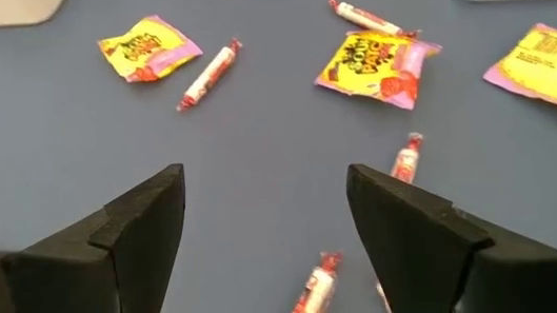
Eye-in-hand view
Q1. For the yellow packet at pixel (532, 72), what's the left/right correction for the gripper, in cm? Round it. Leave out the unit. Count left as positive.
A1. -21

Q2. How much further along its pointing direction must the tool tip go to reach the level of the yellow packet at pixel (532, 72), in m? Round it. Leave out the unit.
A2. 0.15

